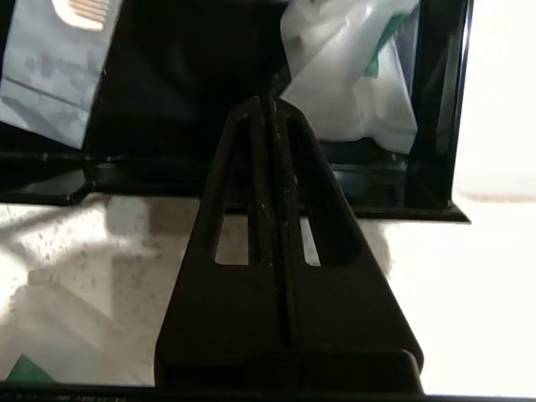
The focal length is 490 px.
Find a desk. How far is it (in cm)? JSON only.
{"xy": [57, 252], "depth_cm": 22.3}
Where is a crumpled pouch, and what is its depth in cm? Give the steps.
Pixel: (353, 58)
Edges: (282, 17), (404, 21)
Apparent span = √((404 − 282)² + (21 − 17)²) = 122 px
True span ≈ 4.2 cm
Distance = focal length × true span / apparent span = 490 × 4.2 / 122 = 16.9 cm
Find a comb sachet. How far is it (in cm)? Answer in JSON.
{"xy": [77, 5], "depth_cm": 18.8}
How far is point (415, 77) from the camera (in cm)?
18.2
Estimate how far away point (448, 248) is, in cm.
20.5
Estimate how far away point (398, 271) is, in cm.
20.8
